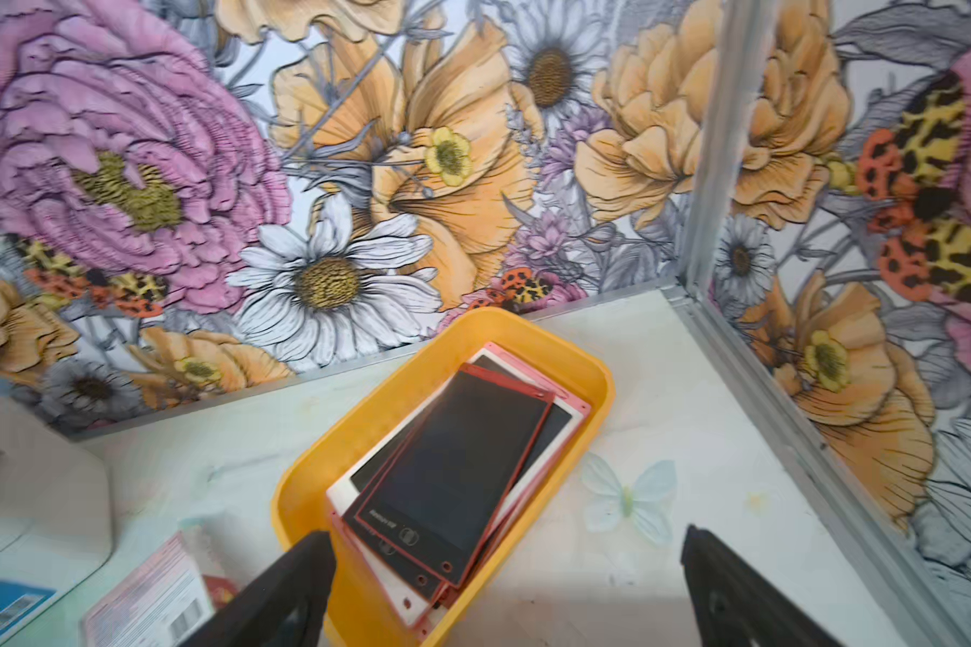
The off-center distance of the storage box at pixel column 361, row 621 from the gripper centerline is 0.13 m to the left.
The remaining forward travel before the fingers are even with the storage box at pixel column 361, row 621 is 0.12 m.
According to the wrist camera, the storage box at pixel column 361, row 621 sits relative to the claw's center line at 0.27 m down.
